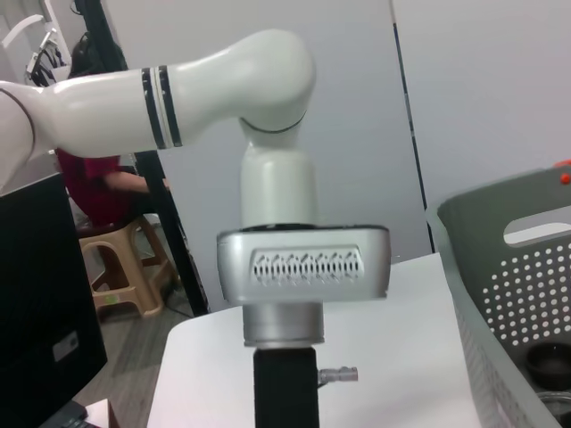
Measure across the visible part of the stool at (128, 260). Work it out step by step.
Physical size ≈ 41.8 cm
Opposite edges: (120, 225), (142, 315)
Size in the image = √((142 - 120)² + (315 - 225)²) = 93 px
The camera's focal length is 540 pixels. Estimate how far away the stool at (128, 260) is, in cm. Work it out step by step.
Distance from the camera = focal length × physical size / size in the image = 540 × 41.8 / 93 = 242.7 cm
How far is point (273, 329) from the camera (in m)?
0.383
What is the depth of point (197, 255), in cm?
85.6
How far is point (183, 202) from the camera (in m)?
0.825
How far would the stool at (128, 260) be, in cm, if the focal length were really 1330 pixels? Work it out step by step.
Distance from the camera = focal length × physical size / size in the image = 1330 × 41.8 / 93 = 597.8 cm
